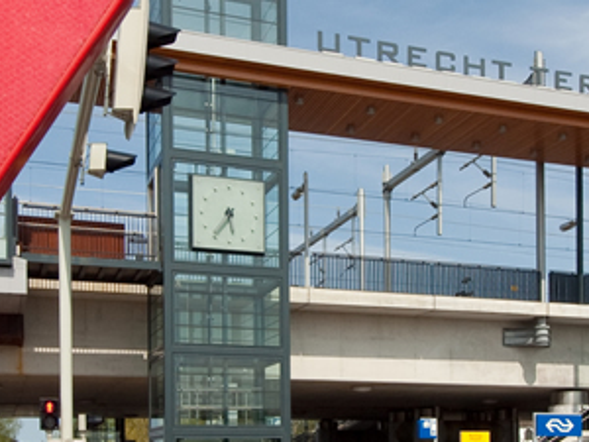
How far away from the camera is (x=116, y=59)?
815cm

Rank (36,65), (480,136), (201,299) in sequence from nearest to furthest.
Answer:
(36,65) < (201,299) < (480,136)

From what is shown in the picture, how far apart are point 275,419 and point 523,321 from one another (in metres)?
7.00

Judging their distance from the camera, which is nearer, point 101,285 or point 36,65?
point 36,65

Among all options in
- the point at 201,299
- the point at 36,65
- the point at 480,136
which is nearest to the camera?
the point at 36,65

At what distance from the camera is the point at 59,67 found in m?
5.66

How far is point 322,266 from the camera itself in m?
27.7

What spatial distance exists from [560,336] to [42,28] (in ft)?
74.1

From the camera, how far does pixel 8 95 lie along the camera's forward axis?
18.4 ft

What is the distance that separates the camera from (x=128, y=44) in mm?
8010

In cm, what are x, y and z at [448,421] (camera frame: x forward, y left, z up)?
(3487, -428, -556)

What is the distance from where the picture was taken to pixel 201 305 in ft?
72.1

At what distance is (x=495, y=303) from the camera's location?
84.6ft

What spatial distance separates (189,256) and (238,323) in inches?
57.5

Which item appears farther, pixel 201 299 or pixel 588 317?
pixel 588 317

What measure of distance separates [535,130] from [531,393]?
691cm

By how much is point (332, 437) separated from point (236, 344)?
22.5 m

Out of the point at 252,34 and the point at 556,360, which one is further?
the point at 556,360

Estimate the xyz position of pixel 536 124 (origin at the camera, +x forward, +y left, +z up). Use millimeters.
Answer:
(25055, -4846, 1922)

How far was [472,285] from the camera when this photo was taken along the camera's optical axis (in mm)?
26833

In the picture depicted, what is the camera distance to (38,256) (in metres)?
21.7

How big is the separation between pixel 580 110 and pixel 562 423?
6250 millimetres

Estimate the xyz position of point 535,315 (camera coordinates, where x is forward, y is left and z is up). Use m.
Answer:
(26.10, -5.01, -1.96)
